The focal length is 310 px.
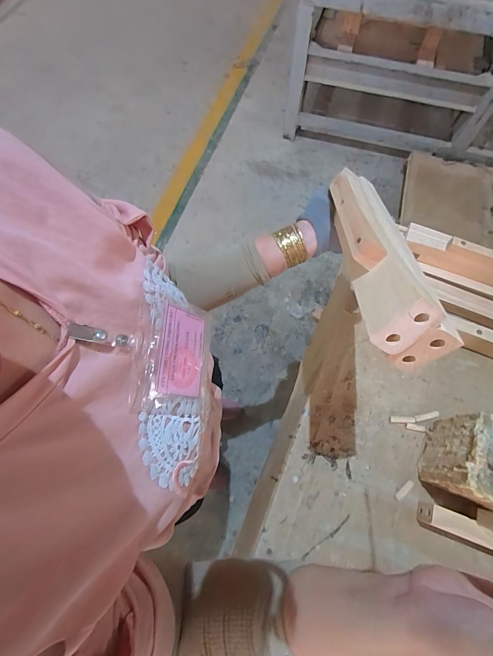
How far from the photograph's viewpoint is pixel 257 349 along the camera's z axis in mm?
1492

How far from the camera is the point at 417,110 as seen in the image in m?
2.012

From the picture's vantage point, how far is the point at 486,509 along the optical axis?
47.5 cm

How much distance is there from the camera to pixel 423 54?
165.4 cm

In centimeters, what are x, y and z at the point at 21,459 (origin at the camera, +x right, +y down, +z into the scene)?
(-12.3, 7.2, 16.7)

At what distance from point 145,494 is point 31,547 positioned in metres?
0.071

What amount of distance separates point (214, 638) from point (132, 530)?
12.4cm

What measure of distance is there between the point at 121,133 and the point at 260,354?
211.3 cm

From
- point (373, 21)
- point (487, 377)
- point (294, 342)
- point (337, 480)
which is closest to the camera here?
point (337, 480)

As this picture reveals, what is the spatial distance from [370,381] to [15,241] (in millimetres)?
560

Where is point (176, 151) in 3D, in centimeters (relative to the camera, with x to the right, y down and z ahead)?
(-50.0, -126.2, 218.8)

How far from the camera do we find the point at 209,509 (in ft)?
4.064

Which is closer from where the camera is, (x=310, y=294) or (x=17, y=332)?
(x=17, y=332)

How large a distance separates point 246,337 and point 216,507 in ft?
2.439

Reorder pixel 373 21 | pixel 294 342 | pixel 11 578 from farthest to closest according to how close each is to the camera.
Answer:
pixel 373 21
pixel 294 342
pixel 11 578

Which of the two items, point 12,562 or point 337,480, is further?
point 337,480

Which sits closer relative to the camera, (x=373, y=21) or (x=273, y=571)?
(x=273, y=571)

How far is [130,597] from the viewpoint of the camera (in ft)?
0.739

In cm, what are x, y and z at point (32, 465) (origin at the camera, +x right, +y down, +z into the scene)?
(-11.9, 7.7, 17.0)

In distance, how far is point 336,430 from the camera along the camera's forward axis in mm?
541

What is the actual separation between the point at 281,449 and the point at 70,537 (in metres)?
0.419

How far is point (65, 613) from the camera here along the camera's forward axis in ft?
0.557

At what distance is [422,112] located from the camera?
1.996 metres
